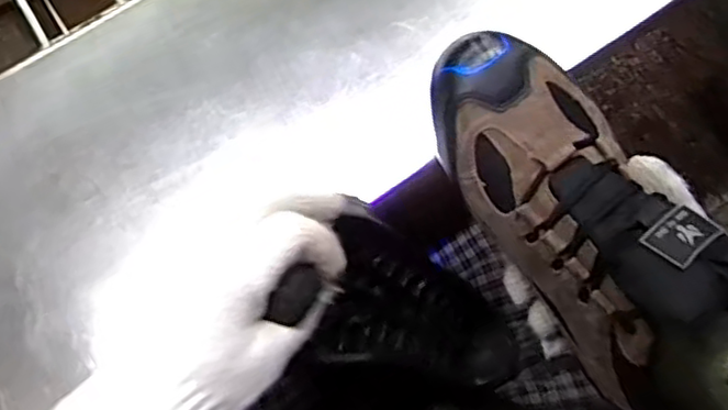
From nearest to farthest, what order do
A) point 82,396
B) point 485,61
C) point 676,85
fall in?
1. point 82,396
2. point 485,61
3. point 676,85

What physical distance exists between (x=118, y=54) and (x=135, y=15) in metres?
0.033

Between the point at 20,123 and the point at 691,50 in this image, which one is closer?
the point at 20,123

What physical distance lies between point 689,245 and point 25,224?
1.415 ft

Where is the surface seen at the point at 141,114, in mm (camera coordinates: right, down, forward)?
(-164, -67, 544)

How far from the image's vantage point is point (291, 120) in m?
0.538

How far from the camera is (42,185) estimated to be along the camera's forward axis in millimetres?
532

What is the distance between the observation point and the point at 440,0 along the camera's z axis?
55.9cm

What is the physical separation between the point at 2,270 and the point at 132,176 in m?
0.108

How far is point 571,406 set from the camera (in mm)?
597

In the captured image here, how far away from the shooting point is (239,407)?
0.377m

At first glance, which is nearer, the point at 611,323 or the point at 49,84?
the point at 611,323

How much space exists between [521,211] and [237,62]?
0.848ft

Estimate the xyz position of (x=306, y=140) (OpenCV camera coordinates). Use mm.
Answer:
(-41, -47, 533)

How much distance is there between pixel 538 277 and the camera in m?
0.430

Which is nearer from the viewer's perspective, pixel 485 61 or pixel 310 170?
pixel 485 61

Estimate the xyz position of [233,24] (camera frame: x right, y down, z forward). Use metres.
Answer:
(-0.100, -0.138, 0.560)

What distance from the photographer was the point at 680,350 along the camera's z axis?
1.268 ft

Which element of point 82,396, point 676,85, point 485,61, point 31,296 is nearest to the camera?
point 82,396

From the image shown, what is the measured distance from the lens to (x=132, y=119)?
542 mm

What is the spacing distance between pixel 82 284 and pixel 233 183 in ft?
0.396

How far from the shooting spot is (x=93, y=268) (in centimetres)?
51.6

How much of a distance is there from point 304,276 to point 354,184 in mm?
129
